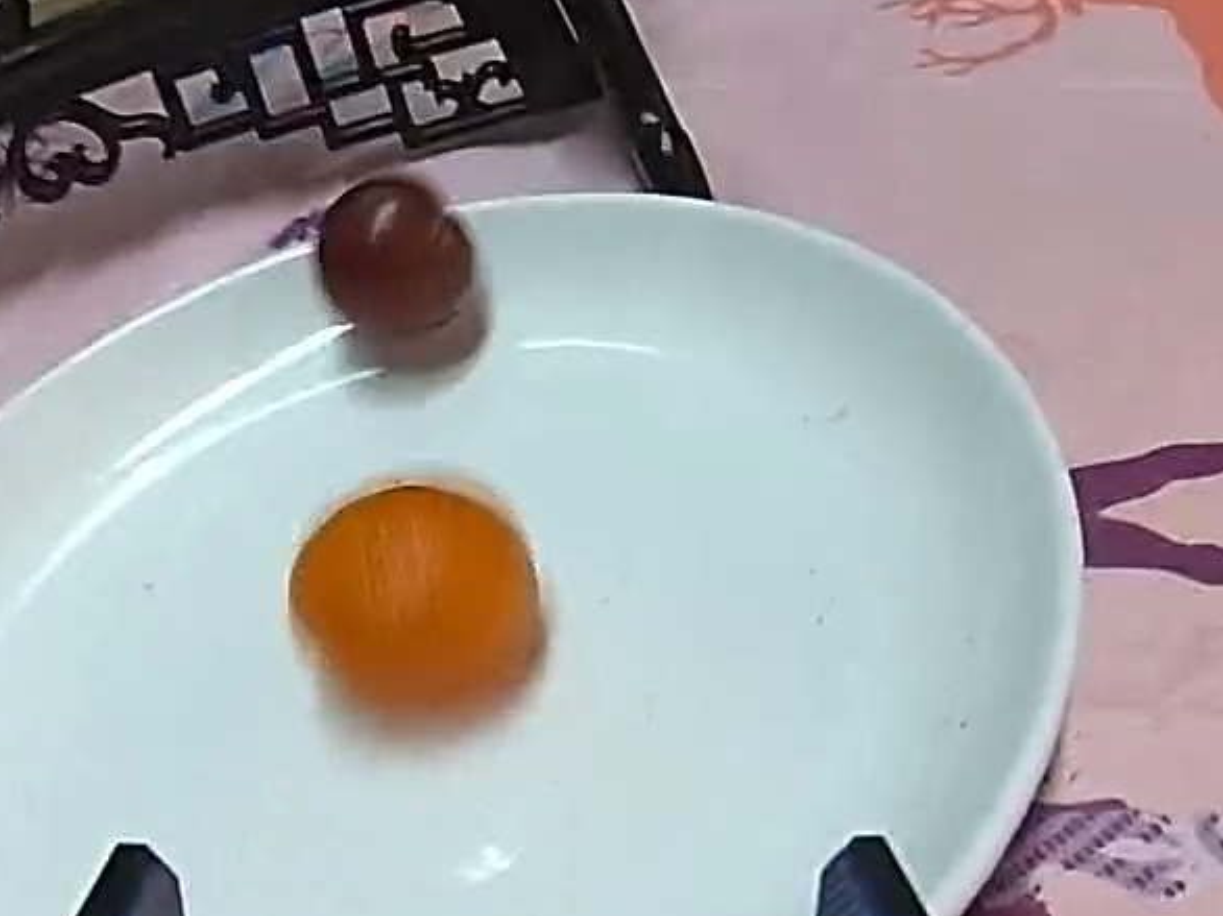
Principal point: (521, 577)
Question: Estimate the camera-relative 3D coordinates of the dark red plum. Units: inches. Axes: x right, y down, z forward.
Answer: (-1.0, -2.5, 11.5)

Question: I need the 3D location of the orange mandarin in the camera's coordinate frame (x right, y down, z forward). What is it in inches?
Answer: (-0.6, 0.4, 8.8)

